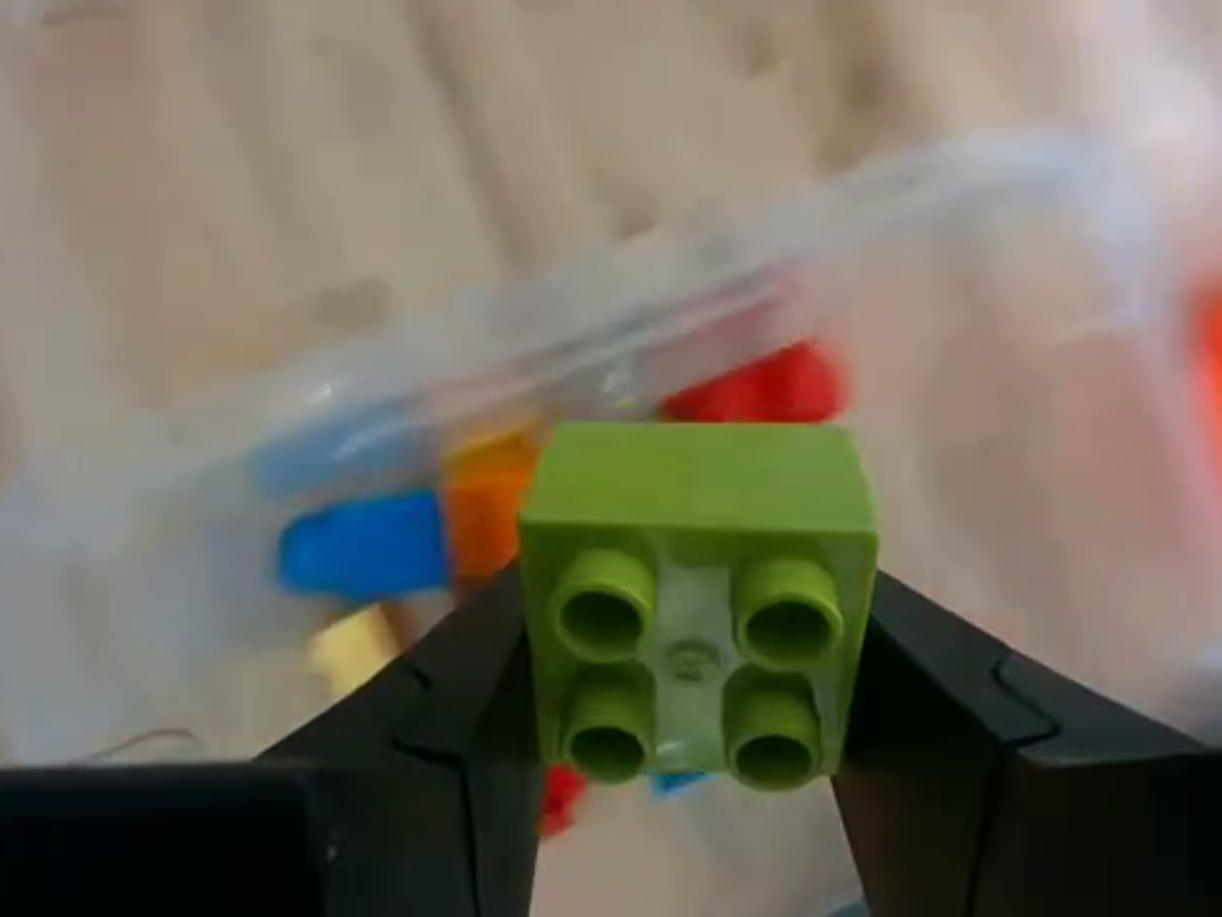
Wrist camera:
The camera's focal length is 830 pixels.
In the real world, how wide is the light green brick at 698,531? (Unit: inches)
1.3
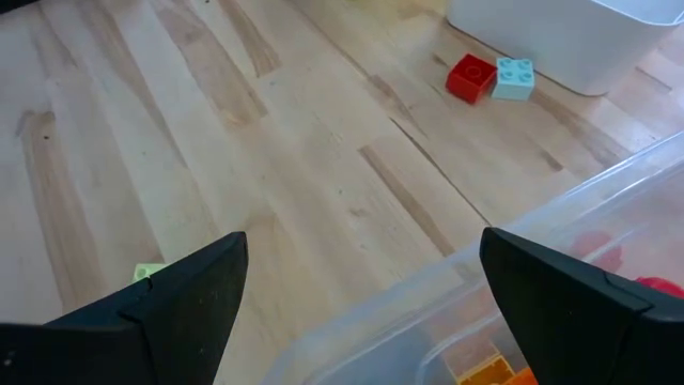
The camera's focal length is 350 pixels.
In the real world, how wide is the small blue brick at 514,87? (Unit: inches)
1.2
